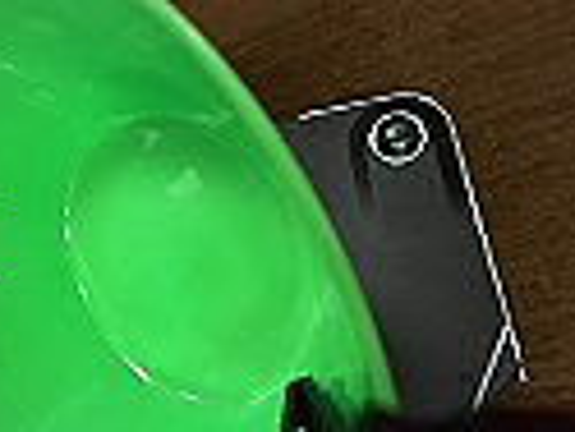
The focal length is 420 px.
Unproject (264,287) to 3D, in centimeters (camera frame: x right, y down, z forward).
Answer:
(-0.9, 2.7, 15.5)

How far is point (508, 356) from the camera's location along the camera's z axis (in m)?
0.383

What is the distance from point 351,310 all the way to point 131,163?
10.6cm

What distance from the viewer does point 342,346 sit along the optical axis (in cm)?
12.9

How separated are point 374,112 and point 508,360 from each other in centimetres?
27.1

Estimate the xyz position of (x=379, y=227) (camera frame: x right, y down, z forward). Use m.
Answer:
(0.092, 0.012, 0.426)

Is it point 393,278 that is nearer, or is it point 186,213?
point 186,213

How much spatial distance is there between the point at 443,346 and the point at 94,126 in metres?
0.352

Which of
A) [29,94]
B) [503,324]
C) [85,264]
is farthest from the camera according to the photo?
[503,324]

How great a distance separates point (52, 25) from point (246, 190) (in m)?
0.080

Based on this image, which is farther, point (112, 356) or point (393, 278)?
point (393, 278)

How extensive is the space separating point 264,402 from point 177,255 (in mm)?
66

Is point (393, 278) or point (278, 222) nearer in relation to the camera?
point (278, 222)

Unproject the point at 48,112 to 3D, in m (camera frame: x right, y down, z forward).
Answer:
(-0.091, -0.039, 0.152)

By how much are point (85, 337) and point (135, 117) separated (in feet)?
0.311

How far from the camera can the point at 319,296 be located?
0.481ft

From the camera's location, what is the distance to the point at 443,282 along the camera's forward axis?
402 mm

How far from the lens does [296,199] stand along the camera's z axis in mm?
106

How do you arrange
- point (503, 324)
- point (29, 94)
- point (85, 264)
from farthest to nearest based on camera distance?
point (503, 324) > point (85, 264) > point (29, 94)

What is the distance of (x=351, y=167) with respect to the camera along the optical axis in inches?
17.63

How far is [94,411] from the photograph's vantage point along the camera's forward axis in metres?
0.161

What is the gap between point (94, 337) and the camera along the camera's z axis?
0.171 m

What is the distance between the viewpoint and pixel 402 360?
0.394 metres
